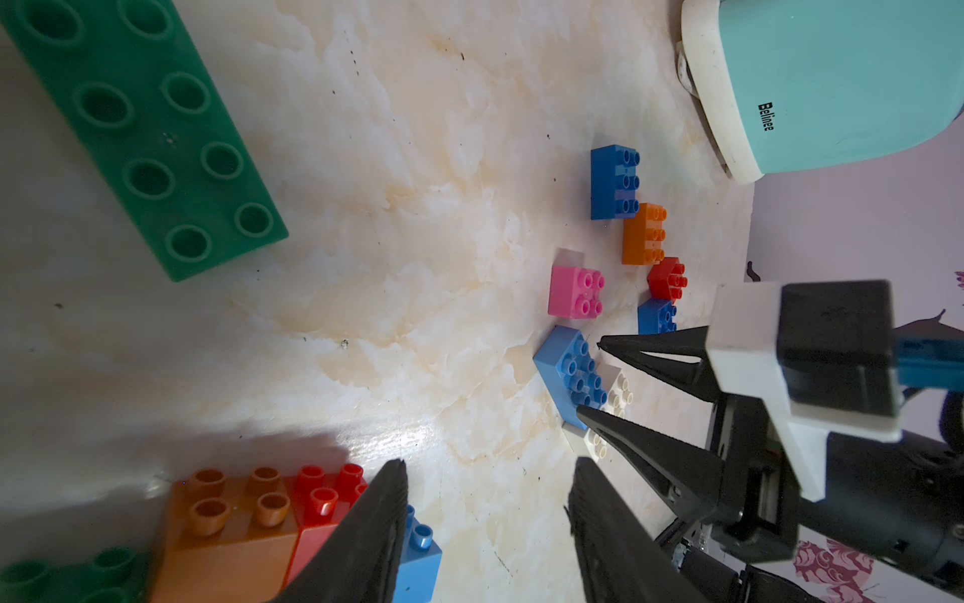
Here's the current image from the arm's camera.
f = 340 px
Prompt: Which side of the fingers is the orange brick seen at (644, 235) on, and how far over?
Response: 13.1cm to the right or so.

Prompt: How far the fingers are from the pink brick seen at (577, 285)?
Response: 14.4cm away.

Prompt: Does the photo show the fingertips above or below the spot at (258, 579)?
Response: The fingertips appear above the spot at (258, 579) in the photo.

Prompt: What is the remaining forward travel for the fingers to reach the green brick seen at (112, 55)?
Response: Looks like 2.9cm.

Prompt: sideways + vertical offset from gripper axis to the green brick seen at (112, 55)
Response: The offset is 8.5cm to the left and 9.8cm up.

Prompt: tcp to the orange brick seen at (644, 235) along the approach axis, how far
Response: Roughly 20.4cm ahead of the tips.

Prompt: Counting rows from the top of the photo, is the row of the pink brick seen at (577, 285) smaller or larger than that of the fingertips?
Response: The row number is smaller for the pink brick seen at (577, 285).

